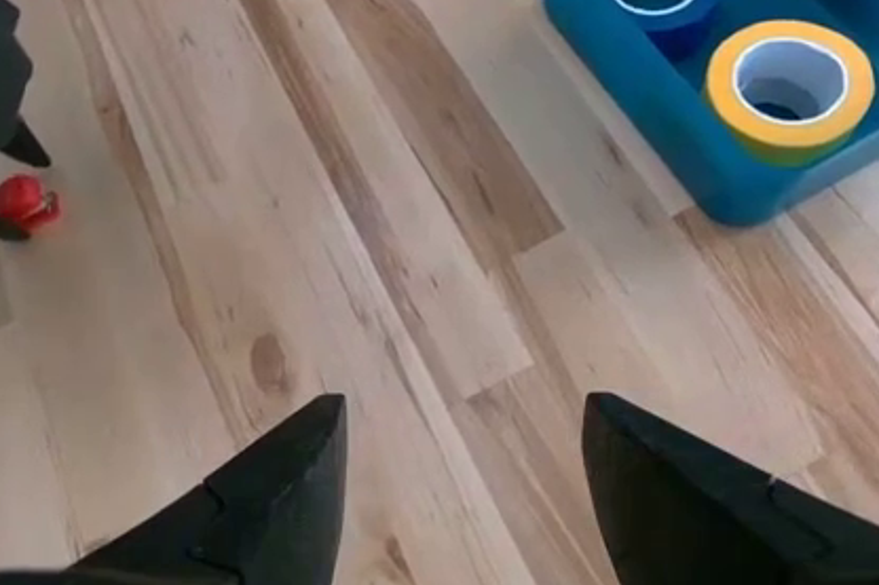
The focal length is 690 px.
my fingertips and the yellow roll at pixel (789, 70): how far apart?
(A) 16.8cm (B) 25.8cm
B
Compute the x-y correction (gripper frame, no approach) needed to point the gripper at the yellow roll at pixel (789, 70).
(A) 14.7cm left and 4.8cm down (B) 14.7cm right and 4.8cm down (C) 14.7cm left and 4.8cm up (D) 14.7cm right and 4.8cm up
D
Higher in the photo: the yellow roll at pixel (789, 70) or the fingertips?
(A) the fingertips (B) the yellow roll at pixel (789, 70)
B
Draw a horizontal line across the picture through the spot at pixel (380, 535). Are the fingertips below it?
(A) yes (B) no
B
